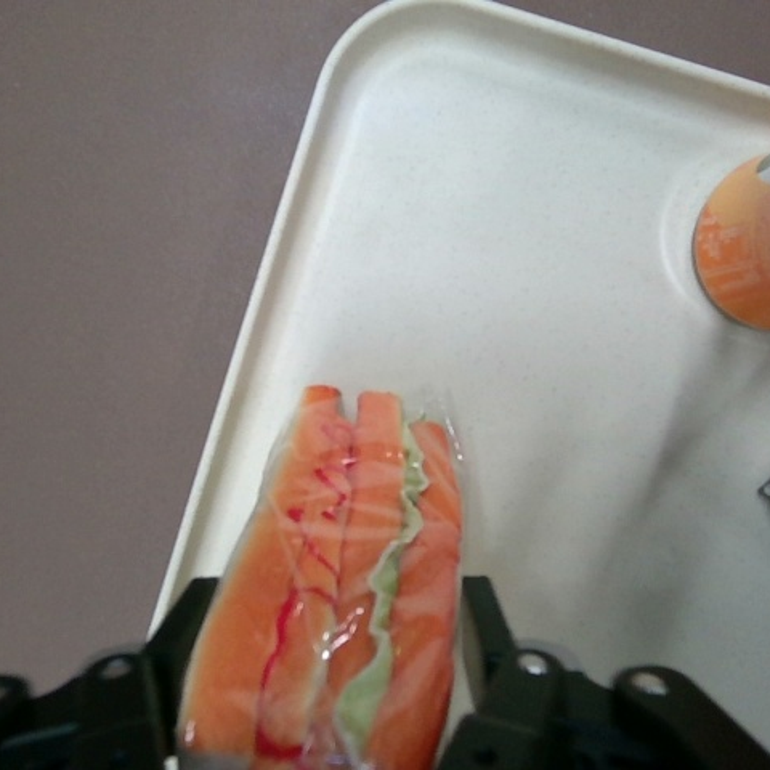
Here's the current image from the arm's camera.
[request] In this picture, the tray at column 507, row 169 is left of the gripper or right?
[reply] right
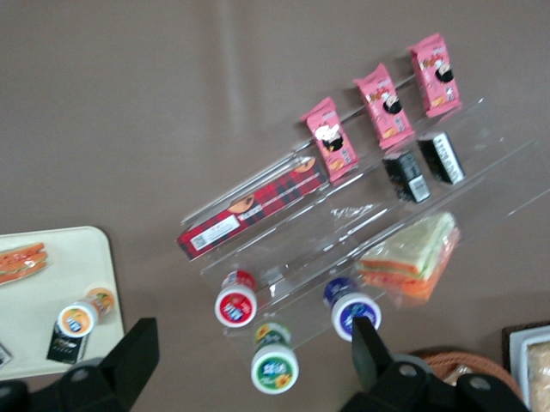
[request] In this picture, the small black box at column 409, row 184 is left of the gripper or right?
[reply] right
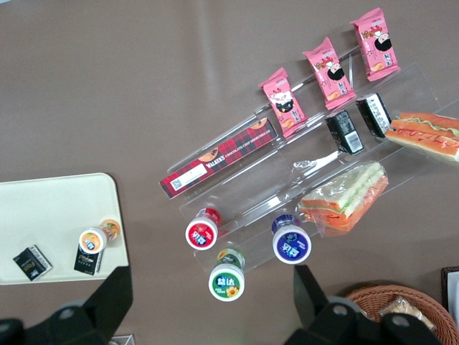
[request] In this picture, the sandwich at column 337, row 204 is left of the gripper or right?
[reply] right
